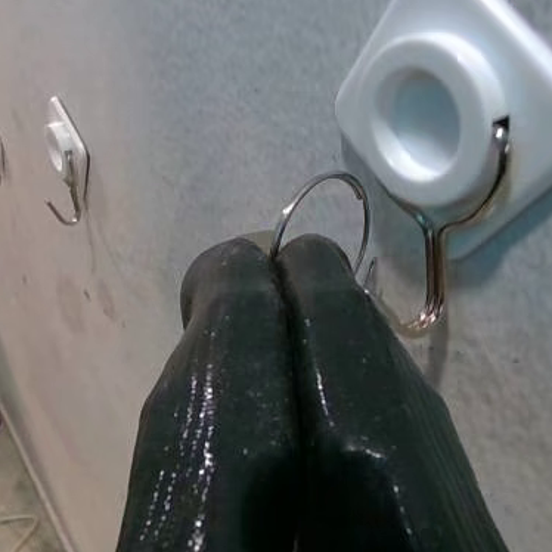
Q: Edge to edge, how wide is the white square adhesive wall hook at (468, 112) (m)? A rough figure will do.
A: roughly 0.04 m
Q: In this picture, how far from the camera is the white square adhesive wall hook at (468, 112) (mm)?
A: roughly 91 mm
